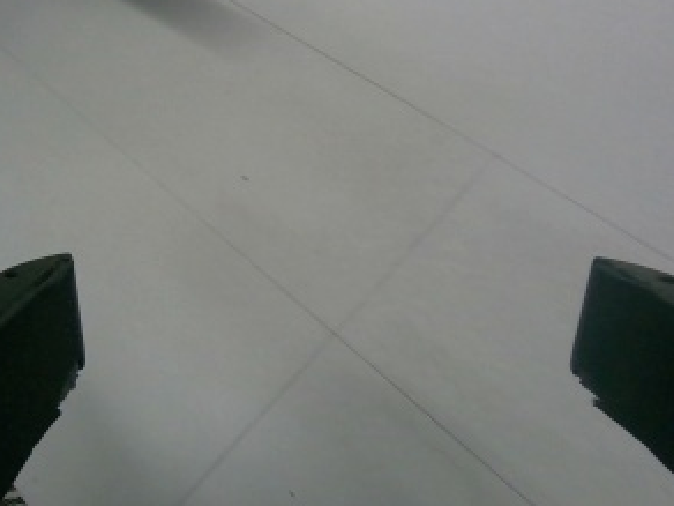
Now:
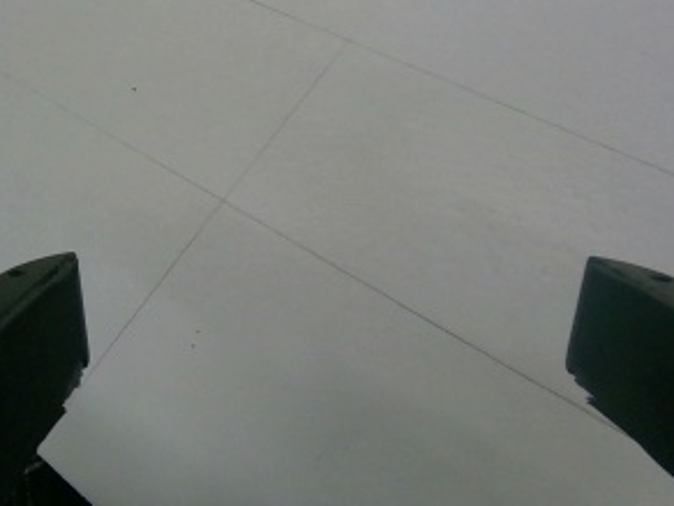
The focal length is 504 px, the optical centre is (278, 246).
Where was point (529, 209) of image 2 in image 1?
out of view
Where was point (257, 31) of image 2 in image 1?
[390, 129]
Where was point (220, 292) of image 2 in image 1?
[322, 448]
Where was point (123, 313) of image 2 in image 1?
[209, 451]
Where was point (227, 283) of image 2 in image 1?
[331, 438]
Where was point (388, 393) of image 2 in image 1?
out of view
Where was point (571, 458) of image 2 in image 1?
out of view
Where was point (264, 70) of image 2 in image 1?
[395, 178]
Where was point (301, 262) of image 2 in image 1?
[420, 429]
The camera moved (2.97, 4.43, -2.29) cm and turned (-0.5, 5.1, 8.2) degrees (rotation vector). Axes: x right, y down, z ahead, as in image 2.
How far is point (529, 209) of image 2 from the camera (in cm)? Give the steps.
Match in image 1: out of view, so can't triangulate
Depth ≈ 18.2 cm
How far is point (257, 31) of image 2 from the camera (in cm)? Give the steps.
Match in image 1: (390, 129)
Lens distortion: small
Without the rotation = (390, 129) rotated by (0.5, -5.1, -8.2) degrees = (326, 115)
Parallax in y = 115 - 31 = 84 px
Pixels from centre = 115 - 246 = -131 px
Depth = (focal length × move down - pixels from centre × move ahead) / parallax = (504 × 4.43 - (-131) × (-2.29)) / 84 = (2232.72 - 299.99) / 84 = 1932.73 / 84 = 23.0 cm
